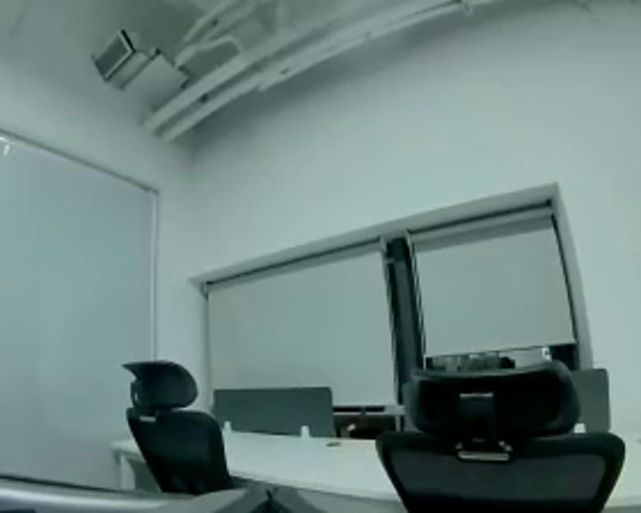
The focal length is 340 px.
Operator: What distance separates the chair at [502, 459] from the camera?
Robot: 52.5 centimeters
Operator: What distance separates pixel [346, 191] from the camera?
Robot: 179.7 centimeters
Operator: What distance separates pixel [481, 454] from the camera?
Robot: 54.0 centimeters
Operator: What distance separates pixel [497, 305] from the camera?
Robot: 148.7 centimeters
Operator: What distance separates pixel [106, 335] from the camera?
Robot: 162.9 centimeters
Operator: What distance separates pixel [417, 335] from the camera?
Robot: 162.6 centimeters
